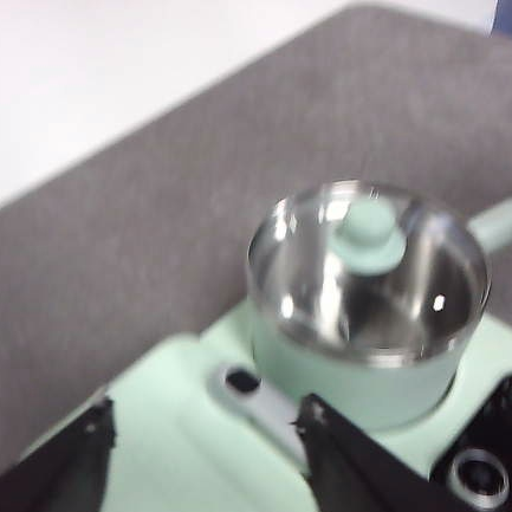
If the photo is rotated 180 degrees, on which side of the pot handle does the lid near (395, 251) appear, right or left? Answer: Right
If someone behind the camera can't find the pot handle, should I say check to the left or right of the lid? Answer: Right
